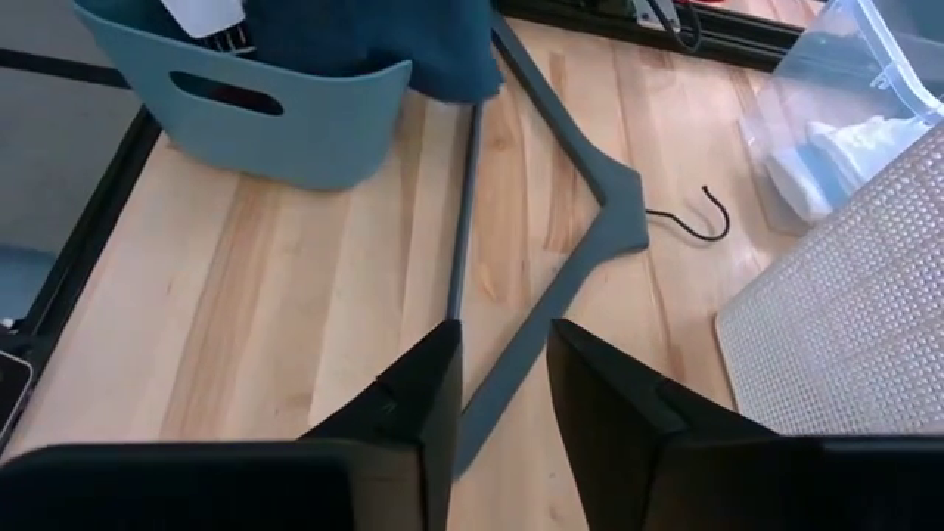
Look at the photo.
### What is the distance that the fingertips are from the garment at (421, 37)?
About 9.2 inches from the garment at (421, 37).

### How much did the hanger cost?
The photo can't tell me that.

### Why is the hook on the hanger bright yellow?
The hanger's hook isn't yellow; it's black.

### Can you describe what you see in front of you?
My black gripper is over a light wooden table with a grey clothes hanger on it, surrounded by a blue-grey basket holding dark cloth, a clear plastic bin with white and light blue items inside, and a pale textured container.

